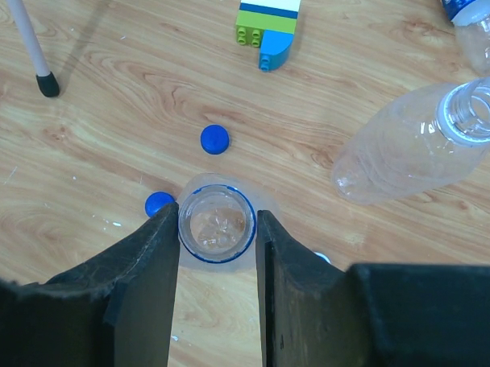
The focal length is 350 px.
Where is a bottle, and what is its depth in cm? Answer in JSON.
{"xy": [424, 142], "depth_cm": 19.3}
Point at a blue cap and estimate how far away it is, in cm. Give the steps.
Location: (214, 141)
Endpoints: (215, 125), (215, 154)
Size in the image = 154 - 125 = 29 px
Actual size ≈ 3.1 cm
Distance from the camera = focal length * actual size / size in the image = 350 * 3.1 / 29 = 37.4 cm
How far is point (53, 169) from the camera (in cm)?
37.1
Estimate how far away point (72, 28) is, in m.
0.41
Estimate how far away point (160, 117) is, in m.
0.38
